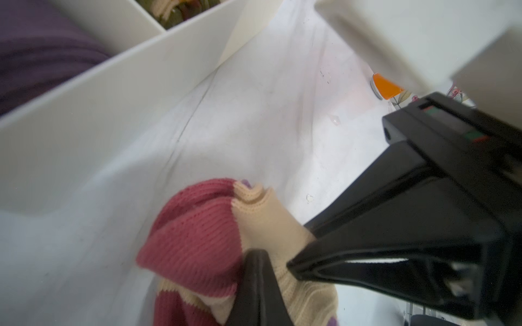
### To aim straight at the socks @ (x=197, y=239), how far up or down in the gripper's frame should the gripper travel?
Target offset 3.2 cm up.

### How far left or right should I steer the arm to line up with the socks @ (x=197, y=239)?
Close to 2.2 cm to the left.

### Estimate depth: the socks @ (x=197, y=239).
Looks like 6.8 cm.

